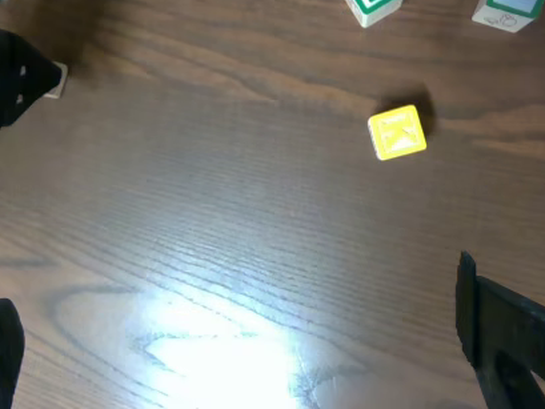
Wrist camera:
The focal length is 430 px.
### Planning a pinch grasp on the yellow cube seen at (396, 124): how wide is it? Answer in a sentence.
The breadth of the yellow cube seen at (396, 124) is about 3 centimetres.

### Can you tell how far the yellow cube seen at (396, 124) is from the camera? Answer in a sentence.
Measured from the camera, the yellow cube seen at (396, 124) is 28 centimetres away.

